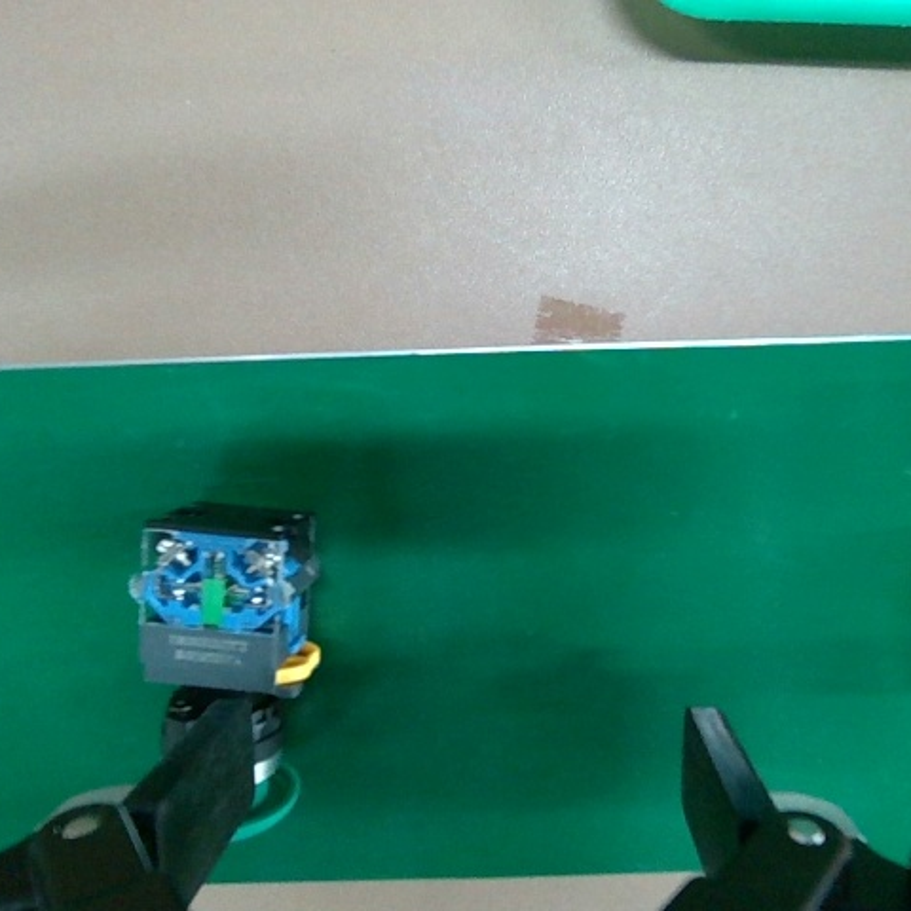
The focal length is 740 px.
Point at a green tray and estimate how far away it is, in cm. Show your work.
Pixel: (579, 545)
Edges: (512, 354), (525, 872)
Size in the image = √((525 - 512)² + (872 - 354)²) = 518 px
Real size ≈ 14.4 cm
Depth = focal length × real size / size in the image = 740 × 14.4 / 518 = 20.6 cm
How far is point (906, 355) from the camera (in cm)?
18.3
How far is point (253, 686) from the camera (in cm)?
17.3
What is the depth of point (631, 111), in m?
0.24
